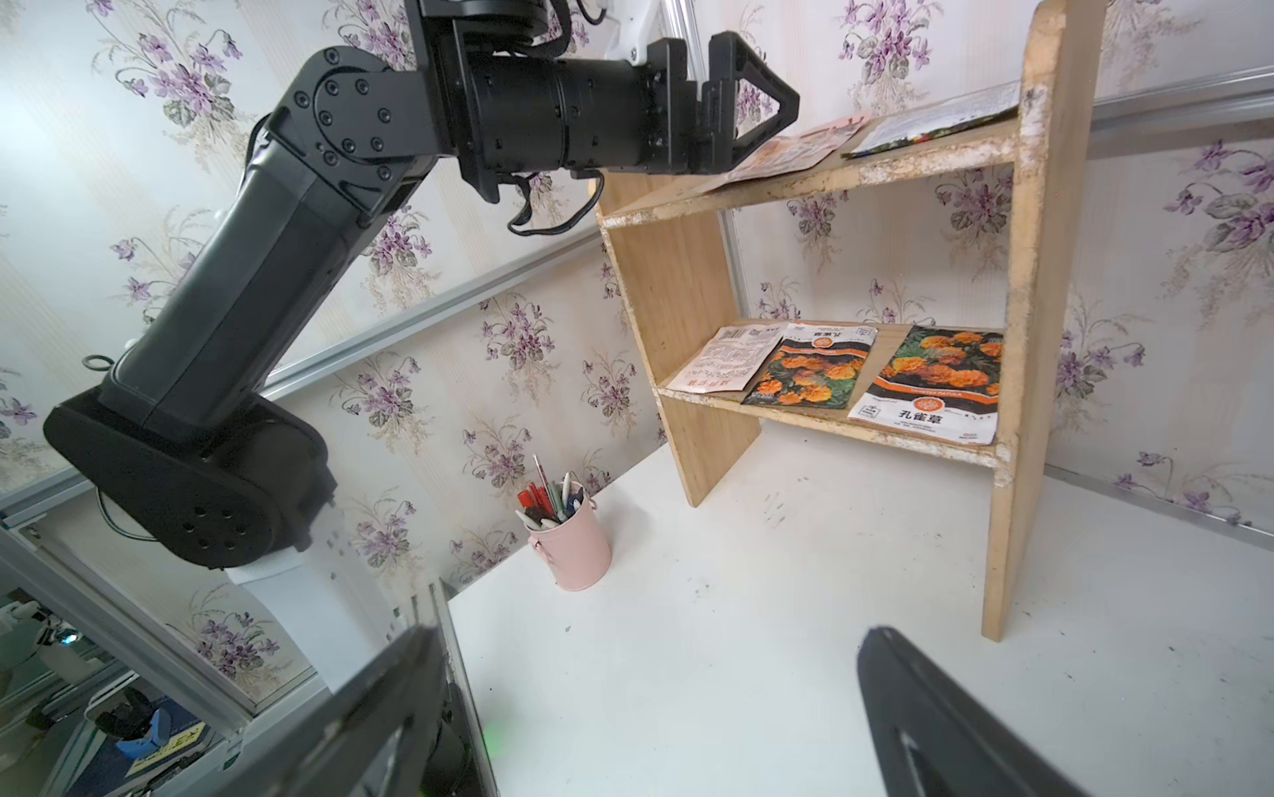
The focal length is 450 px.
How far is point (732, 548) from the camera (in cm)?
62.0
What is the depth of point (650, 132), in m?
0.288
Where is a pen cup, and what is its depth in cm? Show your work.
Location: (572, 546)
Opposite edges: (548, 566), (603, 532)
Size in the image = sqrt((603 - 548)**2 + (566 - 532)**2) = 65 px
True size ~ 8.6 cm
Distance = focal length * true size / size in the image = 450 * 8.6 / 65 = 59.5 cm
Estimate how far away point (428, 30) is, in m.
0.226
